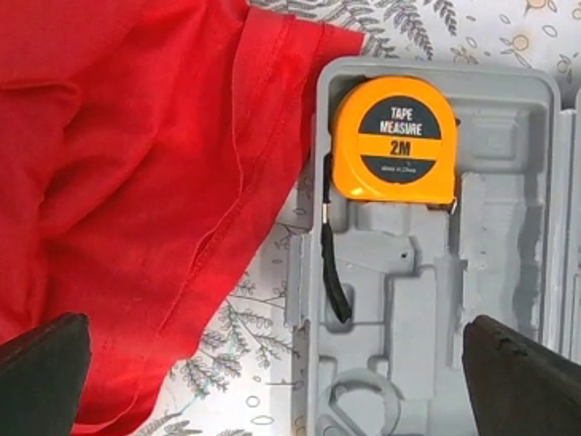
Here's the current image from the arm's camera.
<question>right or left: where does the red cloth @ (42, 115) have to go to get to the tape measure @ (397, 129)?</question>
<answer>Right.</answer>
<question>With an aperture of 1in, is the gripper wide enough for the tape measure @ (397, 129)? True or false?</question>
<answer>False.</answer>
